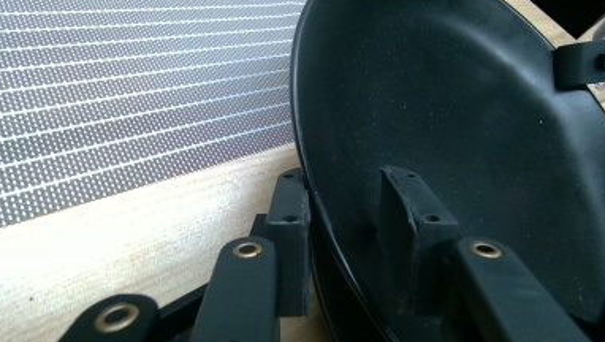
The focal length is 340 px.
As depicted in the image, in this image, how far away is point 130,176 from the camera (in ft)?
0.475

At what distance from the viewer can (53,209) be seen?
129 mm

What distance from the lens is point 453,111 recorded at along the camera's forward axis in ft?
0.612

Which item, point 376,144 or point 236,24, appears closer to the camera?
point 376,144

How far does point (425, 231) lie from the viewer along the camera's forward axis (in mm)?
73

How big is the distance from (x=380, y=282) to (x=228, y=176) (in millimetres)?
91

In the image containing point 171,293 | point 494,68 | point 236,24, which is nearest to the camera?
point 171,293

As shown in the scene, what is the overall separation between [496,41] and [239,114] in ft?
0.527

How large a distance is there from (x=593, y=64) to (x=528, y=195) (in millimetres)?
84

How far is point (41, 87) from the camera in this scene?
0.155 meters

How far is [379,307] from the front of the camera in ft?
0.291

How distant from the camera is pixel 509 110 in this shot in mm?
199

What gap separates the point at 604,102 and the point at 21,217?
1.577ft

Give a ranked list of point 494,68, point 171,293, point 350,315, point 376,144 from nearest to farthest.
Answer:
point 350,315 < point 171,293 < point 376,144 < point 494,68

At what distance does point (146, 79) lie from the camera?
176mm

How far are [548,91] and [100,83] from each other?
0.250m

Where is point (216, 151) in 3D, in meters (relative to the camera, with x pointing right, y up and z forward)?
(-0.041, 0.009, 0.165)

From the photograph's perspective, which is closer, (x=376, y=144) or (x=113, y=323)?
(x=113, y=323)

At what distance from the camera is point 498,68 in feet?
0.672

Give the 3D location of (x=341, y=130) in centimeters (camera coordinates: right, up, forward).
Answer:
(1.5, 1.6, 13.6)

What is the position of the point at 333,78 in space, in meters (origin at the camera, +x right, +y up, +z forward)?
(0.013, 0.039, 0.146)

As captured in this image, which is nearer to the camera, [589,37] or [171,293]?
[171,293]
